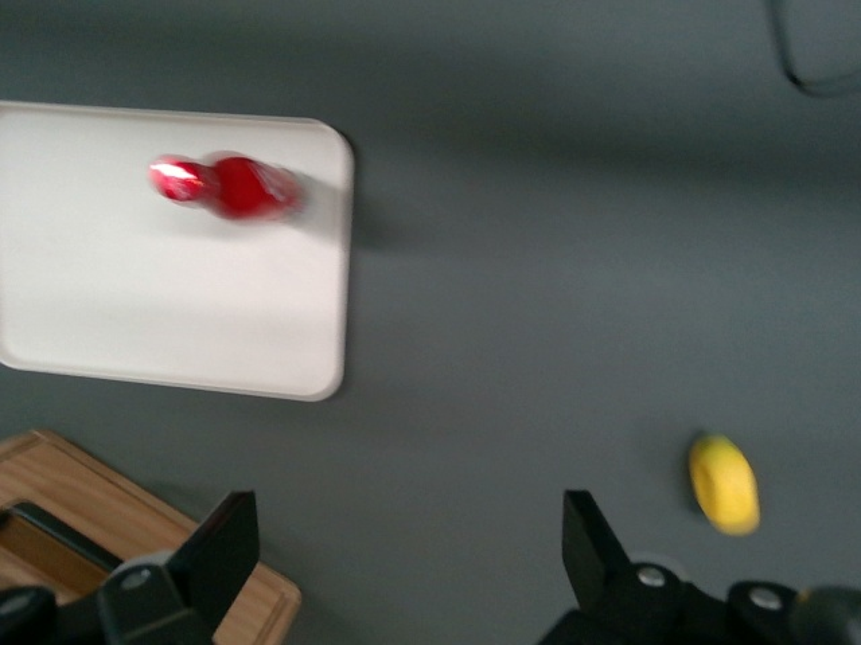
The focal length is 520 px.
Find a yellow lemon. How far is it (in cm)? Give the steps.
Pixel: (724, 481)
Edge pixels: (691, 490), (754, 478)
Size in pixels = sqrt((754 - 691)^2 + (490 - 478)^2) = 64 px
Actual size ≈ 6.0 cm
Distance = focal length * actual size / size in pixels = 520 * 6.0 / 64 = 48.8 cm
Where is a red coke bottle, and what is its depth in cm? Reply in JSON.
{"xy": [221, 184], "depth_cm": 36.9}
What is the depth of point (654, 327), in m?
0.502
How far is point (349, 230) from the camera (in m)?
0.500
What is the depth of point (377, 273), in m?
0.506
